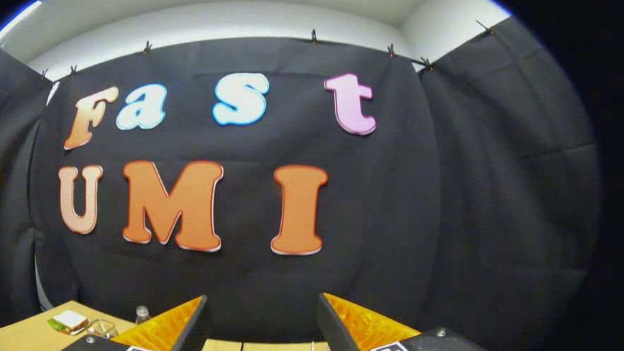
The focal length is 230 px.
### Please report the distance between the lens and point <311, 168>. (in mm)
approximately 656 mm

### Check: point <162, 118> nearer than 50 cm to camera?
no

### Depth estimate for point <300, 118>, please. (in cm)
approximately 67.7 cm

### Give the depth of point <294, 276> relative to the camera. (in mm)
approximately 603 mm

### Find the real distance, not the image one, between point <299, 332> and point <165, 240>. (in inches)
approximately 21.8 in

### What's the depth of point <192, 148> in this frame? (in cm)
approximately 60.6 cm

